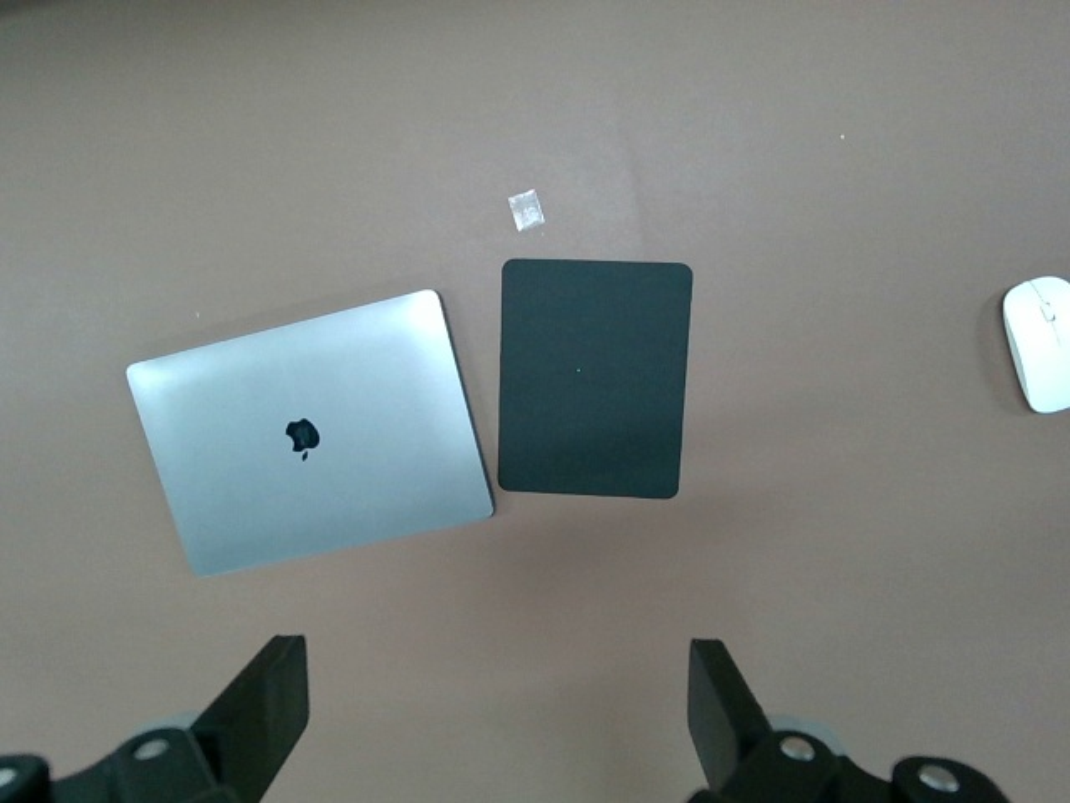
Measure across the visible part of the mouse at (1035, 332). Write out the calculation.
Actual size: about 10.9 cm
Endpoints: (1035, 278), (1035, 412)
Size in pixels = 412 - 278 = 134 px
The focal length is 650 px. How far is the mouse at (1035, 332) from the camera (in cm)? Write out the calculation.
Depth = focal length * actual size / size in pixels = 650 * 10.9 / 134 = 52.9 cm
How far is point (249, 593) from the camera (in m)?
0.628
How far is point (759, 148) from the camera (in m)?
0.530
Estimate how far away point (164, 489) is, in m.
0.605
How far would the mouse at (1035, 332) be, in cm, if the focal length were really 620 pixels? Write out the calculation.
Depth = focal length * actual size / size in pixels = 620 * 10.9 / 134 = 50.4 cm
